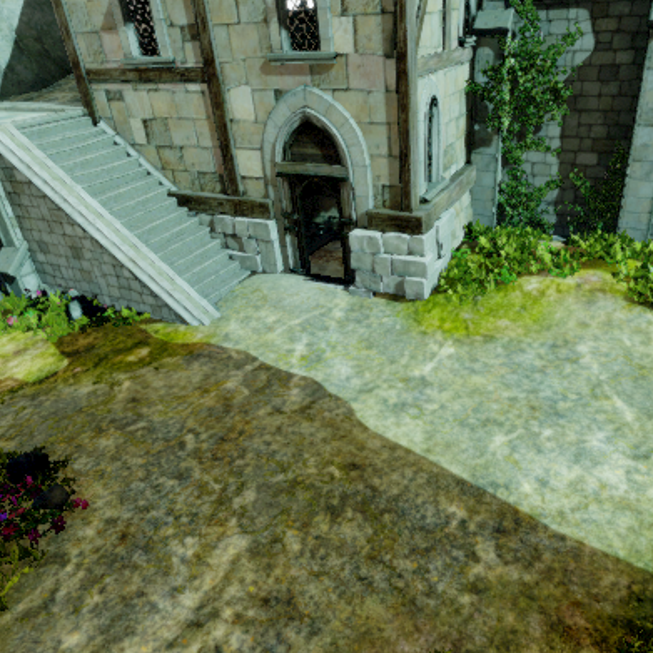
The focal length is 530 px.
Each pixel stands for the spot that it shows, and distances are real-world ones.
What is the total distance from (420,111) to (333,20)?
2236 millimetres

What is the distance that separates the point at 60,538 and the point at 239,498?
2185 millimetres

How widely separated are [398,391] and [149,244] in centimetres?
672

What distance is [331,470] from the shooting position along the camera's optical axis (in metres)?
7.50

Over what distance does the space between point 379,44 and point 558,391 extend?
6766 millimetres

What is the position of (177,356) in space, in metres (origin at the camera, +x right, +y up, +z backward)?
(-2.76, -0.56, -10.54)

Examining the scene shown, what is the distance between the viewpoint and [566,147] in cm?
1245

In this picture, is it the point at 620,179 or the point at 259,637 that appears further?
the point at 620,179

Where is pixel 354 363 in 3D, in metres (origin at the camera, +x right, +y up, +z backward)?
(0.56, -0.66, -9.67)

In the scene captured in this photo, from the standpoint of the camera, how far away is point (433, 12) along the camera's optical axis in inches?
393

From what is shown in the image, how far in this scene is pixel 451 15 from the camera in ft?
35.6

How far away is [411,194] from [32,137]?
8603 mm

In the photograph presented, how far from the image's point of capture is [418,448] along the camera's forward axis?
7637mm

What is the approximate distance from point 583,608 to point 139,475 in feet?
19.4

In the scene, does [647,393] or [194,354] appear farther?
[194,354]

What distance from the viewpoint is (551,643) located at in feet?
17.0

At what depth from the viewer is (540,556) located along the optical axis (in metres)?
6.03

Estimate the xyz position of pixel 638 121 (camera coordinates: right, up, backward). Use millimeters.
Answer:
(6931, 4549, -11049)

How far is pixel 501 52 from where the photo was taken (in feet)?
39.0

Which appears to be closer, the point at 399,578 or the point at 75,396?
the point at 399,578

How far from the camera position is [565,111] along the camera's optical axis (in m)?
12.0

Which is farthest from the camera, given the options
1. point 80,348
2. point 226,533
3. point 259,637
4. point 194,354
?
point 80,348

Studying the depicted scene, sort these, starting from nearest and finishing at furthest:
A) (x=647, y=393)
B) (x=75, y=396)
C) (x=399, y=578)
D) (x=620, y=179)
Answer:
(x=399, y=578) → (x=647, y=393) → (x=75, y=396) → (x=620, y=179)
